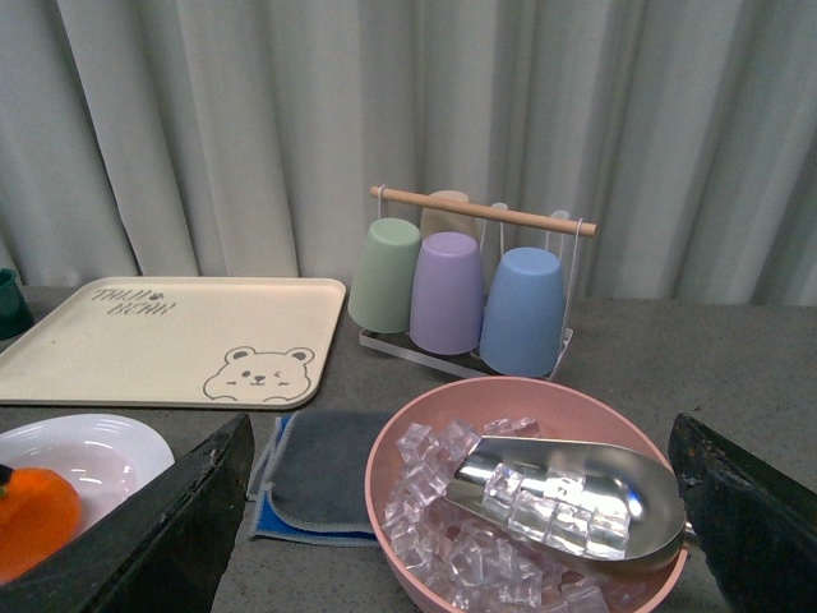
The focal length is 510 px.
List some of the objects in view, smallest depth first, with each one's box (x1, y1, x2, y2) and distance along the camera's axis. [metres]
clear ice cube: [586, 508, 631, 559]; 0.302 m
clear ice cube: [545, 503, 591, 556]; 0.310 m
clear ice cube: [507, 490, 558, 541]; 0.319 m
clear ice cube: [543, 469, 586, 506]; 0.329 m
clear ice cube: [483, 464, 523, 518]; 0.337 m
clear ice cube: [402, 464, 449, 506]; 0.351 m
clear ice cube: [397, 423, 440, 464]; 0.373 m
clear ice cube: [512, 416, 541, 438]; 0.398 m
pink bowl: [365, 377, 687, 613]; 0.402 m
clear ice cube: [484, 418, 514, 435]; 0.405 m
white plate: [0, 414, 174, 534]; 0.448 m
blue cup: [479, 248, 566, 377]; 0.464 m
purple cup: [408, 232, 484, 355]; 0.493 m
cup drying rack: [359, 185, 596, 381]; 0.526 m
green cup: [347, 217, 421, 333]; 0.537 m
cream bear tray: [0, 277, 346, 410]; 0.627 m
green cup: [0, 268, 34, 340]; 0.651 m

